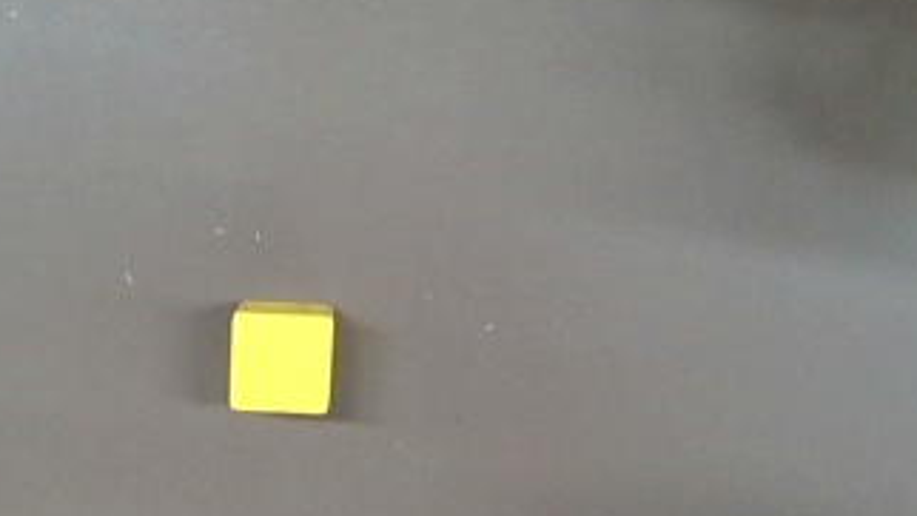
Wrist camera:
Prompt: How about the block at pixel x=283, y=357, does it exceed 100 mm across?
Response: no

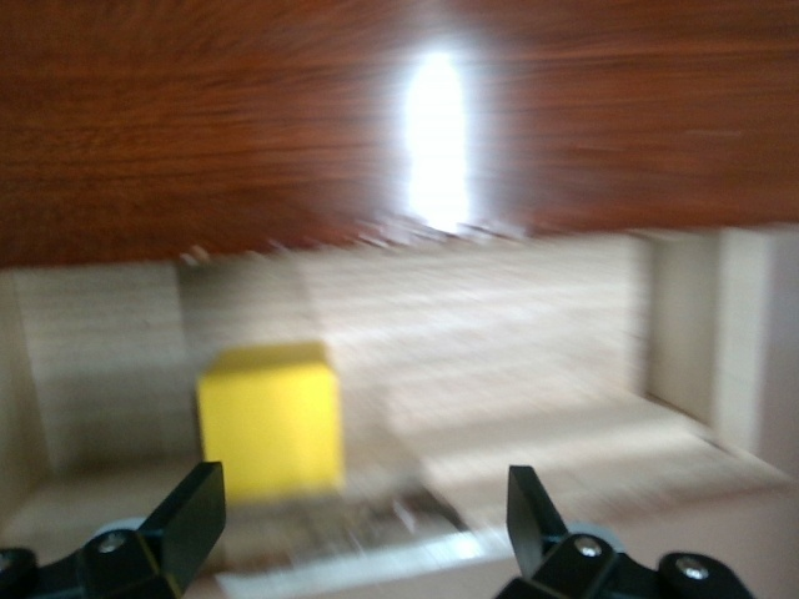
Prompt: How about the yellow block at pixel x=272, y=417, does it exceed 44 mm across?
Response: yes

